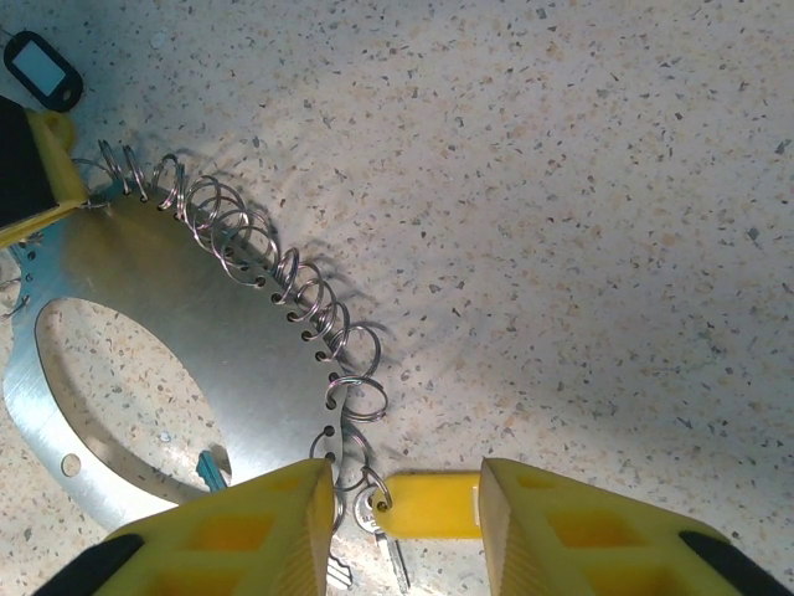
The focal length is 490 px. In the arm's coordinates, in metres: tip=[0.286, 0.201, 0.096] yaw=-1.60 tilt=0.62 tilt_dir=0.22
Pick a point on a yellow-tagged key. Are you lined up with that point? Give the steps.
Yellow-tagged key: at (428, 505)
Where the gripper would land if it went straight down: (445, 429)
Error right in the image ≈ -0.006 m
Error up in the image ≈ -0.026 m
Image right, in the arm's axes = (cos(yaw), sin(yaw)) = (cos(-1.60), sin(-1.60)) = (-0.029, -1.000)
Image up, in the arm's axes = (-sin(yaw), cos(yaw)) = (1.000, -0.029)
Move = error right · image right + error up · image up = -0.006 · (-0.029, -1.000) + (-0.026) · (1.000, -0.029) = (-0.026, 0.007) m
Goal = tip + move = (0.286, 0.201) + (-0.026, 0.007) = (0.260, 0.208) m
Length of the move = √((-0.026)² + 0.007²) = 0.027 m
Lined up (within 0.02 m)? 0.027 ≥ 0.02, so no
